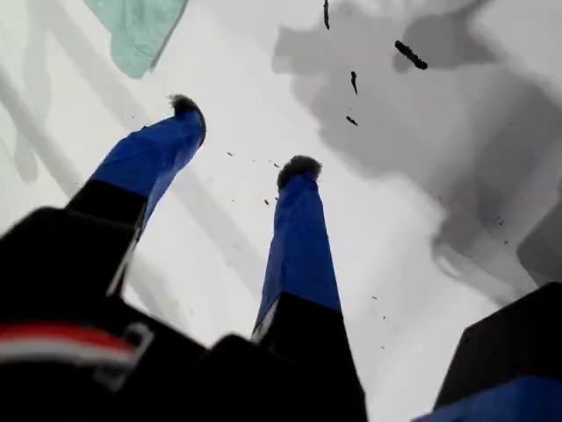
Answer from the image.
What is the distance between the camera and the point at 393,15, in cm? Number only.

15.1

